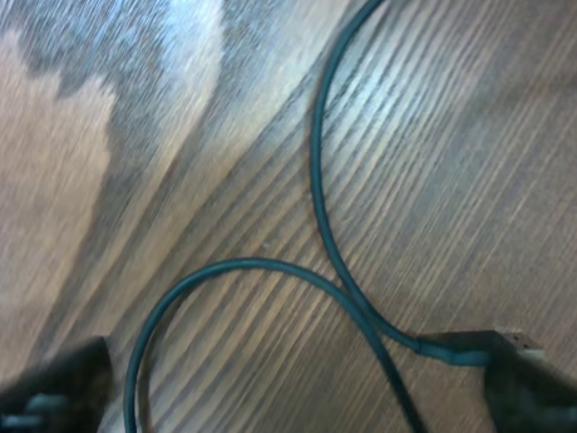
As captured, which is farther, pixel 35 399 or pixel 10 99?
pixel 10 99

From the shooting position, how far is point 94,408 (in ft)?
0.290

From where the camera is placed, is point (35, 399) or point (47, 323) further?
point (47, 323)

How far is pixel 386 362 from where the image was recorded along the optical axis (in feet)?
0.545

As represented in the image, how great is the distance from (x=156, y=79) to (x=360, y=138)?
0.255 ft

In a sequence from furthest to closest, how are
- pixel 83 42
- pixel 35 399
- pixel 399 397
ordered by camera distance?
pixel 399 397, pixel 83 42, pixel 35 399

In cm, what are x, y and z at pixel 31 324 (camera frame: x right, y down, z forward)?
(-10.1, 4.3, 16.2)

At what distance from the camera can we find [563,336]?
166 mm

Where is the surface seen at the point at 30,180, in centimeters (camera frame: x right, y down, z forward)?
(-9.6, -1.4, 15.4)

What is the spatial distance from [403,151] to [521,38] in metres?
0.060

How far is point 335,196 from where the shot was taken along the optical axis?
0.156 meters

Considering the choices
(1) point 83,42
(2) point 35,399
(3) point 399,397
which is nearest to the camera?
(2) point 35,399

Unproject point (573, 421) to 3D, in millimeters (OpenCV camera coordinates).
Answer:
(46, 33, 63)

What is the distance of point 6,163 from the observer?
0.153m

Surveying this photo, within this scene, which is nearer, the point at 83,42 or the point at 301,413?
the point at 83,42

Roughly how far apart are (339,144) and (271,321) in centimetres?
7.5

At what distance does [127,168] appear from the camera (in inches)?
6.05

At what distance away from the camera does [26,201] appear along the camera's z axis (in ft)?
0.509

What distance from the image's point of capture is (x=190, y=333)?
6.44 inches

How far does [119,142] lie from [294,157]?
0.065 meters

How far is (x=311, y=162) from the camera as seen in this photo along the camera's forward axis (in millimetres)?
152

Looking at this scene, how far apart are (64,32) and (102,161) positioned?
4.7 centimetres

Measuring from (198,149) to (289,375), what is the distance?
0.319ft
